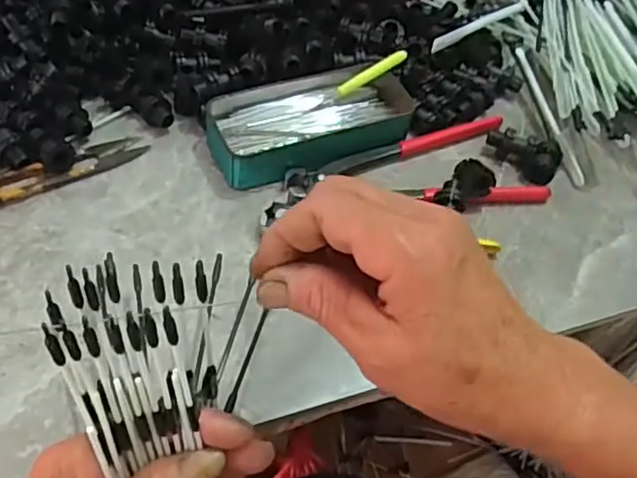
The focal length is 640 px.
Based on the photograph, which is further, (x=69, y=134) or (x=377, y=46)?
(x=377, y=46)

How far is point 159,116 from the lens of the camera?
19.07 inches

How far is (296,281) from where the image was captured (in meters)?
0.246

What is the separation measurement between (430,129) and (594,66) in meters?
0.158

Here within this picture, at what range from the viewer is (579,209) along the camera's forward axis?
500mm

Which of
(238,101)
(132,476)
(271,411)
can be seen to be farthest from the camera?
(238,101)

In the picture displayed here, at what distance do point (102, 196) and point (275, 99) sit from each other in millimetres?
151

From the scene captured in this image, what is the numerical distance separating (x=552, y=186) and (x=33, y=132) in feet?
1.291

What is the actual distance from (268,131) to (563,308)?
0.248 metres

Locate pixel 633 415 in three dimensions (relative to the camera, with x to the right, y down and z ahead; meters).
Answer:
(0.118, 0.066, 0.240)

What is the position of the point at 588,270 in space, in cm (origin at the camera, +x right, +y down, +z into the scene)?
(19.5, 2.3, 46.3)

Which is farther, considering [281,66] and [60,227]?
[281,66]

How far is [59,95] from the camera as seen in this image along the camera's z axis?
0.478 m

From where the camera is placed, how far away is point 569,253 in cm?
46.9

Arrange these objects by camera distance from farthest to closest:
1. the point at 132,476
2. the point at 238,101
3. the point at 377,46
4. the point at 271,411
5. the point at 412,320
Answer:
the point at 377,46 > the point at 238,101 > the point at 271,411 > the point at 132,476 > the point at 412,320

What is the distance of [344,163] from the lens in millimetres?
483

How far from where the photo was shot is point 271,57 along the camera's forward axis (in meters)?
0.499

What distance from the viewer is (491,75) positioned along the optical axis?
0.554m

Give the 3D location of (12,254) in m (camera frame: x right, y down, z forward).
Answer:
(-0.197, 0.010, 0.409)

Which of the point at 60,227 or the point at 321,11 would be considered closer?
the point at 60,227

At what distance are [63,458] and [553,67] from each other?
494 mm

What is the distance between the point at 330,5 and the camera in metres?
0.555

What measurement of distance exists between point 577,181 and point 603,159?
0.157ft
